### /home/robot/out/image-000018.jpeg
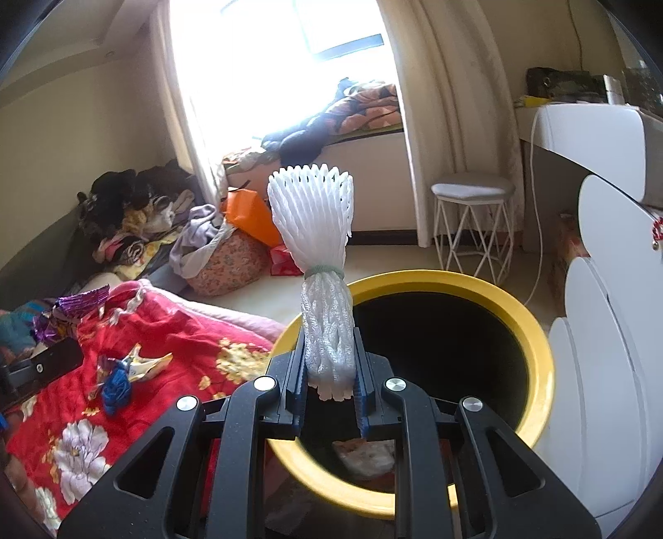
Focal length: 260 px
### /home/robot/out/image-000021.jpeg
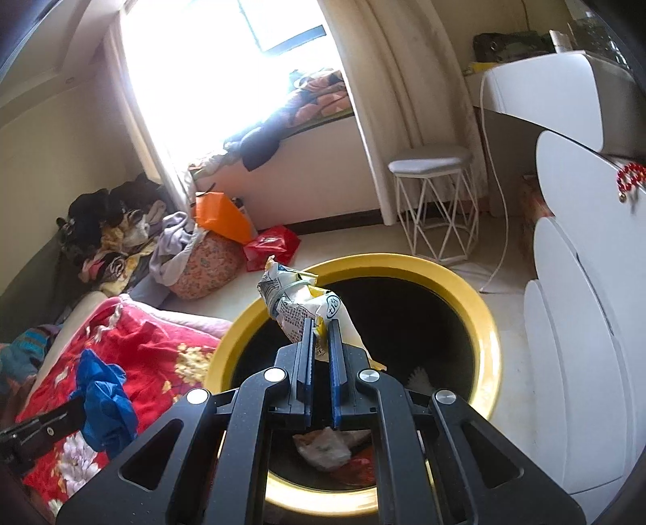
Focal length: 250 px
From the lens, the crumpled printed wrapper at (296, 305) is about 12 cm away.
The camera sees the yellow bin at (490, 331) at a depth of 15 cm.
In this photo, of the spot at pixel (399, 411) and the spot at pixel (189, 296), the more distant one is the spot at pixel (189, 296).
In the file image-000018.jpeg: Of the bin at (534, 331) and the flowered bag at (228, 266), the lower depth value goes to the bin.
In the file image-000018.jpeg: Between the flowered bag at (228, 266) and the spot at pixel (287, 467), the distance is 142 cm.
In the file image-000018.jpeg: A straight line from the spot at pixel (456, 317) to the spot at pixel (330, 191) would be 22 cm long.
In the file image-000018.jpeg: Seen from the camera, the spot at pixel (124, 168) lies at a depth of 175 cm.
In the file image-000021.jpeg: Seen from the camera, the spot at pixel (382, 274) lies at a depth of 28 cm.
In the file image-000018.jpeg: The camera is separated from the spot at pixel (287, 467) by 14 cm.
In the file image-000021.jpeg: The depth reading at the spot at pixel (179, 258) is 131 cm.
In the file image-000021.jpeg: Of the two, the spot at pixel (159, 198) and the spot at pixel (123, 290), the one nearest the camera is the spot at pixel (123, 290).
